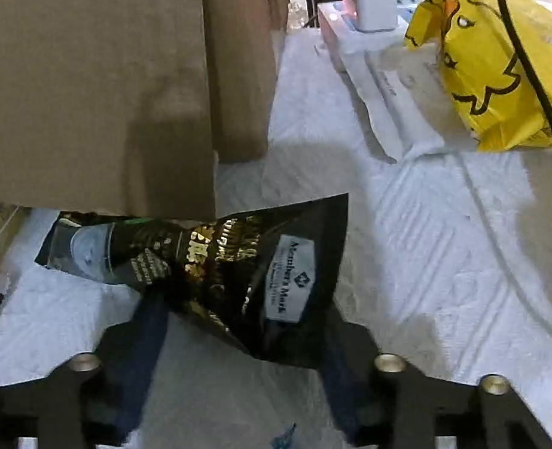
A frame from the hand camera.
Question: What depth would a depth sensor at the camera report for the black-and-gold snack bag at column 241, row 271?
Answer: The camera depth at the black-and-gold snack bag at column 241, row 271 is 10.4 centimetres.

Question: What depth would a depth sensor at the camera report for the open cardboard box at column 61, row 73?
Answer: The camera depth at the open cardboard box at column 61, row 73 is 10.8 centimetres.

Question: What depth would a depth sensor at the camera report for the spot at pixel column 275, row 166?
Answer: The camera depth at the spot at pixel column 275, row 166 is 17.9 centimetres.

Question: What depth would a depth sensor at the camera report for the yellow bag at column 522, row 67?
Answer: The camera depth at the yellow bag at column 522, row 67 is 10.1 centimetres.

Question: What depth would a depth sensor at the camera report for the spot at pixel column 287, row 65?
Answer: The camera depth at the spot at pixel column 287, row 65 is 23.7 centimetres.

